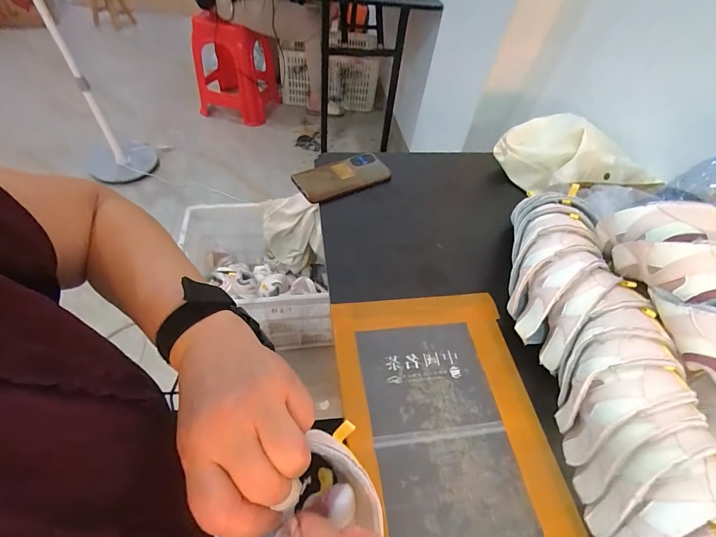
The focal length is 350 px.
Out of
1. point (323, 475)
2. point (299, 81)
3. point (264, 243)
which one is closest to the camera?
point (323, 475)

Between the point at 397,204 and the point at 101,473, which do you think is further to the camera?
the point at 397,204

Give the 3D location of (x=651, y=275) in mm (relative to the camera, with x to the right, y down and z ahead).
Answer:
(296, 7, 348)

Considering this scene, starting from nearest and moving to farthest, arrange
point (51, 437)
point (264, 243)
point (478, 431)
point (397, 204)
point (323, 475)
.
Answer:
point (51, 437) → point (323, 475) → point (478, 431) → point (397, 204) → point (264, 243)

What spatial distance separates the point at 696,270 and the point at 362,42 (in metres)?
2.300

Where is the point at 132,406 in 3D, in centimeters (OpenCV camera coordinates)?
(-15.9, 9.8, 24.4)

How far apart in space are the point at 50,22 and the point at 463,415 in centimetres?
184.7

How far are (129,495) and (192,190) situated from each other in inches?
68.52

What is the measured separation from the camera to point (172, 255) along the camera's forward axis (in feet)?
1.073

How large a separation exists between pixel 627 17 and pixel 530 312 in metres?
0.774

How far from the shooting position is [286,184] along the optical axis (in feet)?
5.727

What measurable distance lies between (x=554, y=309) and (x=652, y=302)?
0.086 m

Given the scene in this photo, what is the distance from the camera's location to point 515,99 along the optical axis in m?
0.967

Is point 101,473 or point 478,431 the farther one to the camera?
point 478,431

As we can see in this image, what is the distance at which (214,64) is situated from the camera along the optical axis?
1.924 m

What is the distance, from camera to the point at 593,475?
31.1cm

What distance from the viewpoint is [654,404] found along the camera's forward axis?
0.946 ft

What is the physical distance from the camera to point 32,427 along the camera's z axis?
0.604 ft

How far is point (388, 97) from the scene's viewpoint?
1.920 meters

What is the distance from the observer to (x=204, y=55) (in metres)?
1.921

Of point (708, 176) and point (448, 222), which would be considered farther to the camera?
point (448, 222)

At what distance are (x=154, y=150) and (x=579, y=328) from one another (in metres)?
2.031

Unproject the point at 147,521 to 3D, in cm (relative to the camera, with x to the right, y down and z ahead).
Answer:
(-13.3, 16.0, 21.9)
